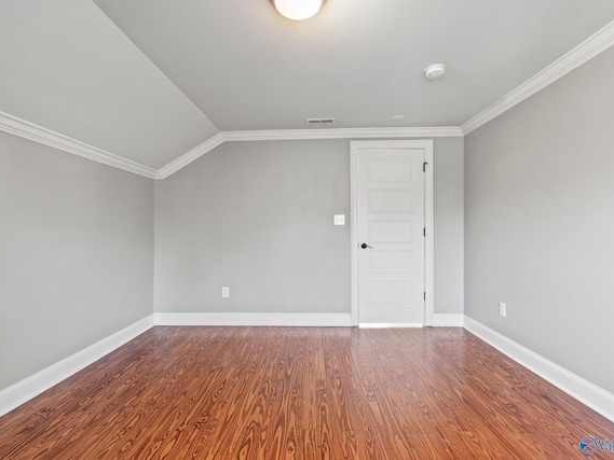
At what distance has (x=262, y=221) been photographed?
3.40 m

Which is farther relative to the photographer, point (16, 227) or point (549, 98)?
point (549, 98)

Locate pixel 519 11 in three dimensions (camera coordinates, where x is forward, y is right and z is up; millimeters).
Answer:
(1563, 1140, 1179)

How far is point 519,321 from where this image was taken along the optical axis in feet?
8.26

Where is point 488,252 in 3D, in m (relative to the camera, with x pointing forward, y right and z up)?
(2.94, 1.83, -0.23)

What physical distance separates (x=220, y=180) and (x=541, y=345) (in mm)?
3441

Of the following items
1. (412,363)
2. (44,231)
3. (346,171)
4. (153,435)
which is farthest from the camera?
(346,171)

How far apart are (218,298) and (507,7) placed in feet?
11.4

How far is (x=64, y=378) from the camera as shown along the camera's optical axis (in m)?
2.16

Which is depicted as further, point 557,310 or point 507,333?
point 507,333

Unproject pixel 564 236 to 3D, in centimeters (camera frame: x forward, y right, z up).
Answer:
(208, 183, -5)

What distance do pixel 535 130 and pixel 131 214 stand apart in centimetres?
383

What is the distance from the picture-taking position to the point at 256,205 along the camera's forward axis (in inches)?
134

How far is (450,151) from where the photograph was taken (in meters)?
3.37

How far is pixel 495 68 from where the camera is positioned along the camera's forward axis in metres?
2.12

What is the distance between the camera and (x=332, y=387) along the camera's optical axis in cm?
207

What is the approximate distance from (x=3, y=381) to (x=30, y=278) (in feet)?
2.12

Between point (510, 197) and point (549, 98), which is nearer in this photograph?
point (549, 98)

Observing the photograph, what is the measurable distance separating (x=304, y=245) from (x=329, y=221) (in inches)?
16.1

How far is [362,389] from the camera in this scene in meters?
2.06

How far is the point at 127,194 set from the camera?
296 centimetres

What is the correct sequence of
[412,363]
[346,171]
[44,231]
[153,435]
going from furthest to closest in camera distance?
[346,171]
[412,363]
[44,231]
[153,435]

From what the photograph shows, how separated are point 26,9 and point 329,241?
2.88 m
